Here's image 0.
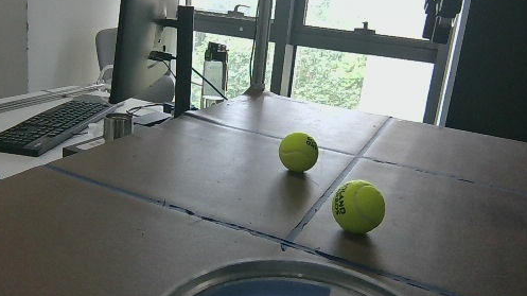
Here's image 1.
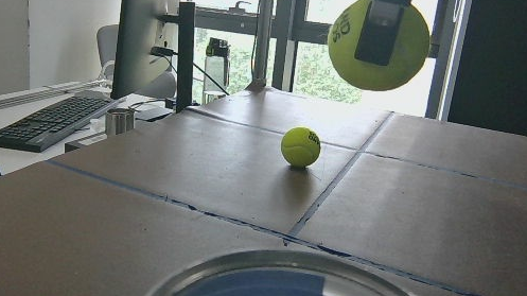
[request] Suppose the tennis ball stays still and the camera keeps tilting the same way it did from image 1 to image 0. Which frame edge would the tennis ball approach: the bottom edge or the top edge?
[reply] the bottom edge
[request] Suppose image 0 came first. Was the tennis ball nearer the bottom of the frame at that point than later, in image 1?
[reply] yes
